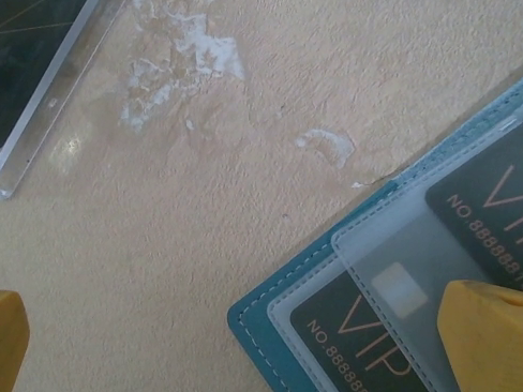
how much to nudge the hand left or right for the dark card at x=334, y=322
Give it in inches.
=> 1 inch right
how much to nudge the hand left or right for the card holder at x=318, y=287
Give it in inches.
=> 1 inch right
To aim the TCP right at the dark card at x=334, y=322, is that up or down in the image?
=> Down
